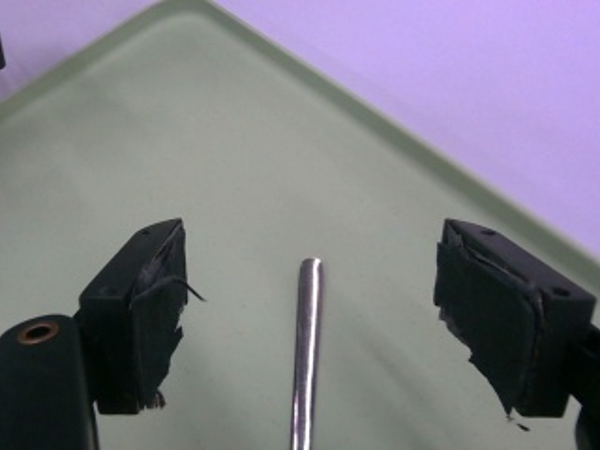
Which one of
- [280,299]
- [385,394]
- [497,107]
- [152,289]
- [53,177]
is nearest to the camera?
[152,289]

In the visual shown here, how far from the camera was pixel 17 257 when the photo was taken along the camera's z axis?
208 millimetres

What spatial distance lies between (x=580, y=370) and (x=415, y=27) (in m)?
0.228

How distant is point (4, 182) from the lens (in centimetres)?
23.6

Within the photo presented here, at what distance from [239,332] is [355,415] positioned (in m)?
0.056

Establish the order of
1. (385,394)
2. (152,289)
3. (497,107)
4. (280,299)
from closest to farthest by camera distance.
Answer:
(152,289)
(385,394)
(280,299)
(497,107)

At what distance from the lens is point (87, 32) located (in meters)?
0.305

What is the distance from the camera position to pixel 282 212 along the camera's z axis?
19.7 cm

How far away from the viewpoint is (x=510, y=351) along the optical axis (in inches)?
2.99

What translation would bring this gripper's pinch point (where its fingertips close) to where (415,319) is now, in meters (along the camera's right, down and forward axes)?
(0.043, 0.031, 0.050)

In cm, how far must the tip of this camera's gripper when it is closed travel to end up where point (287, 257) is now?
7.3

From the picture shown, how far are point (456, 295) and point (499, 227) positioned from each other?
0.094 meters

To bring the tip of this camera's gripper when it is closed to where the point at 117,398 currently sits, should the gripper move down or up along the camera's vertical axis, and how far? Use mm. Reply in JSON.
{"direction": "down", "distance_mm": 24}

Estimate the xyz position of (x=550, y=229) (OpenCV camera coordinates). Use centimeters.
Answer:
(9.6, 0.2, 16.2)

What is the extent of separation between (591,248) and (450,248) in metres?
0.111

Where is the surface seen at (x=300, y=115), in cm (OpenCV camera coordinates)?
(0.0, -6.0, 22.3)

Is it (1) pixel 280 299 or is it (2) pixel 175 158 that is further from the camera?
(2) pixel 175 158

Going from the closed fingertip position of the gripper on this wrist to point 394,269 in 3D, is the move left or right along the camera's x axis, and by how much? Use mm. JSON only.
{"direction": "right", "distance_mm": 37}

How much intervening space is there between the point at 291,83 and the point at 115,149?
111 mm

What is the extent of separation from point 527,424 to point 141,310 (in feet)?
0.446

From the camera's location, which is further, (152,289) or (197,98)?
(197,98)

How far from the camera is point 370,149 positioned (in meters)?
0.204

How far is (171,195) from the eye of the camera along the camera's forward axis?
212mm

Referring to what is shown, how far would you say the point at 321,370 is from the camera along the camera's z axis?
0.523 ft

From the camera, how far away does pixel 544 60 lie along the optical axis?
21.7 centimetres

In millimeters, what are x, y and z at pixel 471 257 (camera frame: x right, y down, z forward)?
(36, 7, 88)
